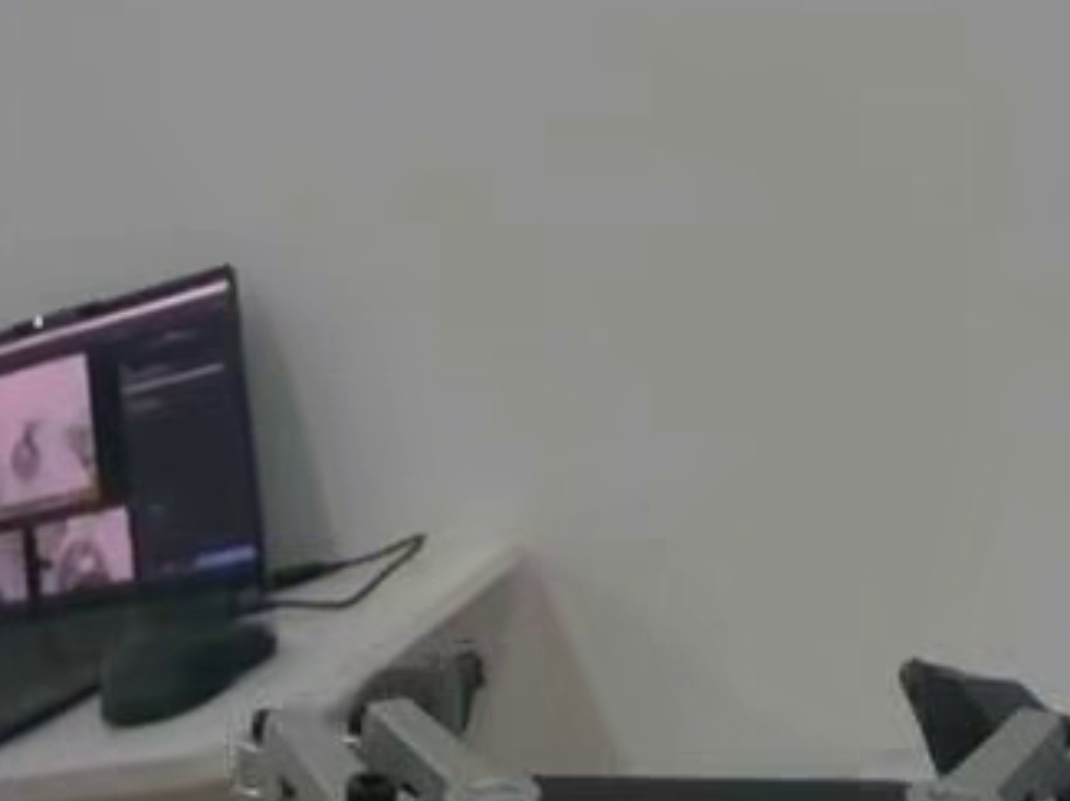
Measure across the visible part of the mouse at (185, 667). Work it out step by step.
True size: about 9.6 cm
Endpoints: (99, 689), (274, 645)
Size in the image = sqrt((274 - 99)^2 + (689 - 645)^2) = 180 px
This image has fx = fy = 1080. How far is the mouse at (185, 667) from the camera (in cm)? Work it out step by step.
Depth = focal length * true size / size in the image = 1080 * 9.6 / 180 = 57.6 cm
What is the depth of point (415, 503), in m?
0.843
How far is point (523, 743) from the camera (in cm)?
84.1
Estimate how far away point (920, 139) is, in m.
0.703
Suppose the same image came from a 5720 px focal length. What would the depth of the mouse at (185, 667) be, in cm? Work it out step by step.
Depth = focal length * true size / size in the image = 5720 * 9.6 / 180 = 305.1 cm
